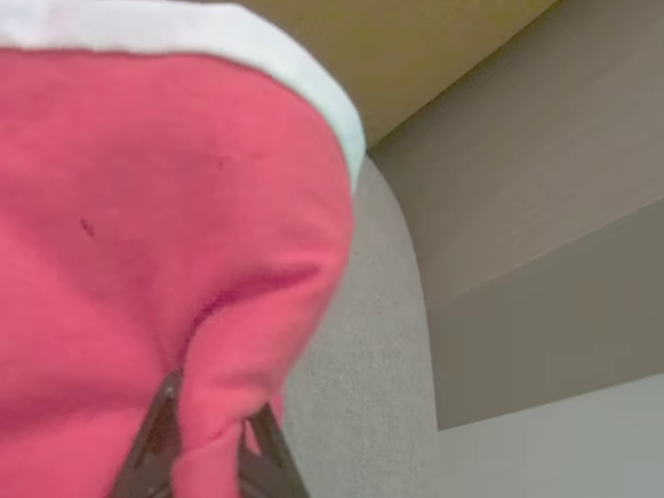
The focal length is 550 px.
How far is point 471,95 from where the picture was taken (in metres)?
0.512

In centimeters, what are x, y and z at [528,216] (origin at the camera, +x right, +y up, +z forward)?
(13.4, 2.0, 43.2)

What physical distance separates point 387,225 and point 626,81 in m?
0.172

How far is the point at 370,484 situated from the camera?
26.3 centimetres

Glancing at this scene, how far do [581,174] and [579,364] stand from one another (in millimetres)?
173

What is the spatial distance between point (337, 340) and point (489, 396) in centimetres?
29.7

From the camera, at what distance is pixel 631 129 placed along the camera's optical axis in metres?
0.406

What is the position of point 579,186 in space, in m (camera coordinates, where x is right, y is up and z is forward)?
(0.158, 0.038, 0.414)

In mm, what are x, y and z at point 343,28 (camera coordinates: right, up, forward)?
(5, 159, 442)

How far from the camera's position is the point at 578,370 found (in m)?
0.508

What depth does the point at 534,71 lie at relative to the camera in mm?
478

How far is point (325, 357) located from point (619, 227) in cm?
20.7

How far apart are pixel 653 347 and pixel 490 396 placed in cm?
13.2

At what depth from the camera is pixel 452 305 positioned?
45.1 cm

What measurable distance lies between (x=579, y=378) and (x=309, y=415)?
0.344m

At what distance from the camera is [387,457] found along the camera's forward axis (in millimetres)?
283

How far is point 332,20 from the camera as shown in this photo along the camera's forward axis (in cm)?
43.5

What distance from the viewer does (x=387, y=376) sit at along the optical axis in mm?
320
